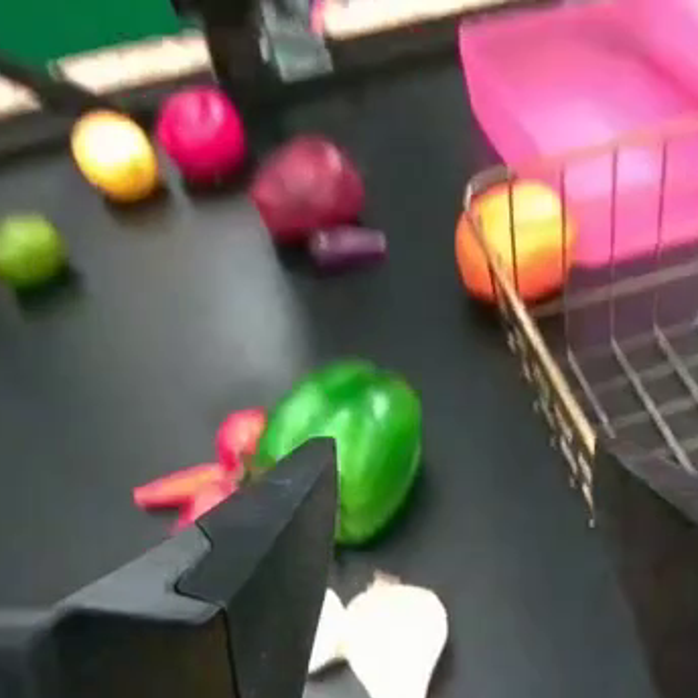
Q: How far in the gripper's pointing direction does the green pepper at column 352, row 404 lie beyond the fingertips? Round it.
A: 18 cm
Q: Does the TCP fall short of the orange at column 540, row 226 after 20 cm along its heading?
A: Yes
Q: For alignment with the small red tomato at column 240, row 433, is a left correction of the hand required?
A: Yes
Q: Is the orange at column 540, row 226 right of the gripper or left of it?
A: Right
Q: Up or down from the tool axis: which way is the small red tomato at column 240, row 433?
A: Down
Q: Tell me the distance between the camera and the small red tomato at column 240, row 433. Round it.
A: 36 cm
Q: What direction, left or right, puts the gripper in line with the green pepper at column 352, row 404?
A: Left
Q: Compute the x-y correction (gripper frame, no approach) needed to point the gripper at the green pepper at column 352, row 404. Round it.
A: 4 cm to the left; 7 cm down
